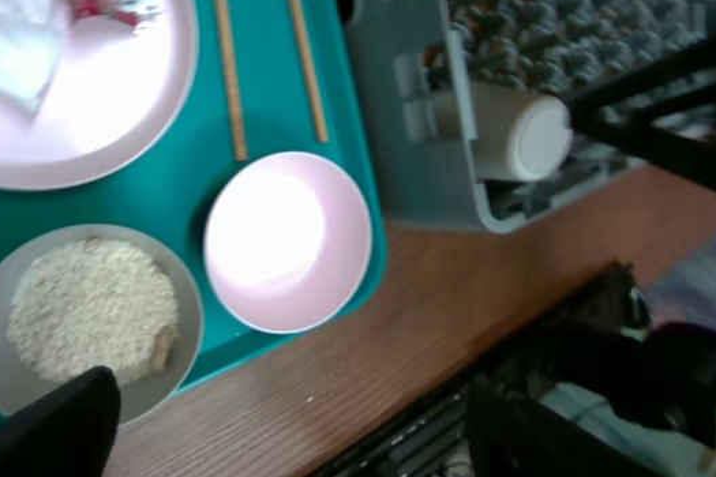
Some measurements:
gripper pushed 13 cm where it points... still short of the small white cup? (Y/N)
Y
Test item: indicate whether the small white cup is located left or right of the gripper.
right
